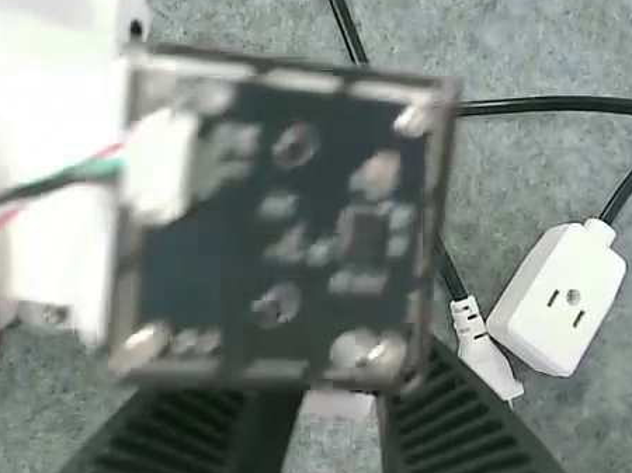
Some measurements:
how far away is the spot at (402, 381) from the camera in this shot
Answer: 7.5 cm
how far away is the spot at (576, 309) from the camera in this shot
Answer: 21.4 cm
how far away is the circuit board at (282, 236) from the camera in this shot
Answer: 7.3 cm
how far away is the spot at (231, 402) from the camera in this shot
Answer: 9.9 cm
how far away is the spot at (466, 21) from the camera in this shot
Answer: 23.0 cm
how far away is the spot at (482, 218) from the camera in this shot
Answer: 23.3 cm
